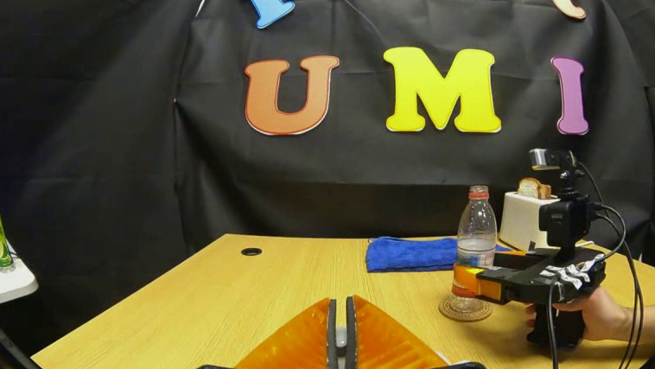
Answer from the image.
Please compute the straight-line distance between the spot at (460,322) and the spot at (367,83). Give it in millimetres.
about 683 millimetres

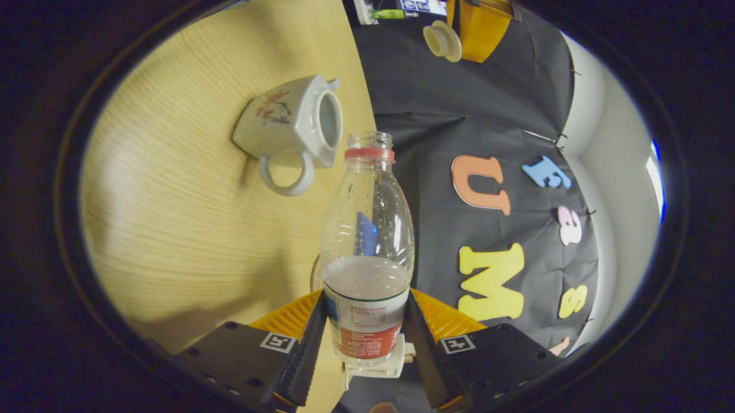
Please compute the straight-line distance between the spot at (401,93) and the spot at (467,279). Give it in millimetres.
about 932 millimetres

